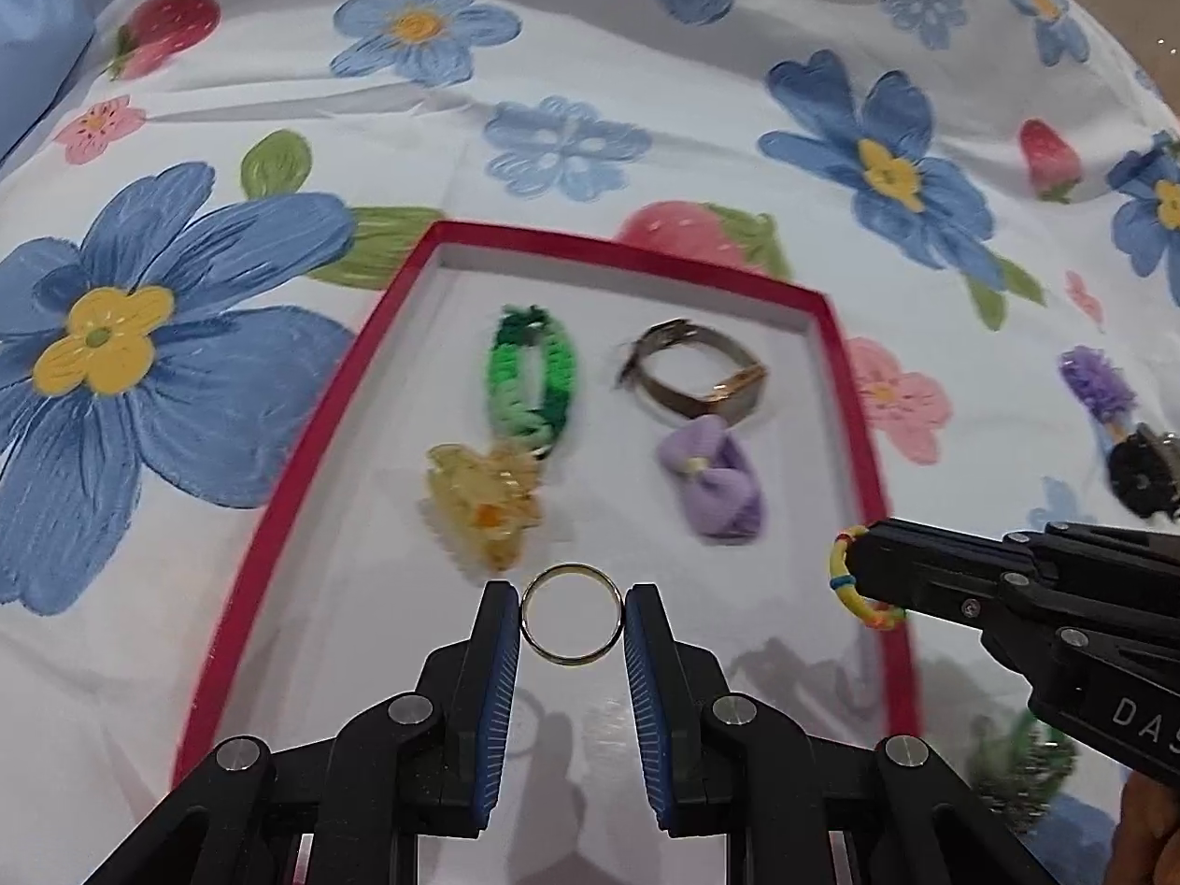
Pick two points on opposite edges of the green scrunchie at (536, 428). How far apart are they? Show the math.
True size ≈ 3.6 cm
Edges: (487, 376), (572, 387)
Apparent size = √((572 - 487)² + (387 - 376)²) = 86 px
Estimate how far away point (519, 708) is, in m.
0.165
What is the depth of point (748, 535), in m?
0.214
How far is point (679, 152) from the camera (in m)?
0.361
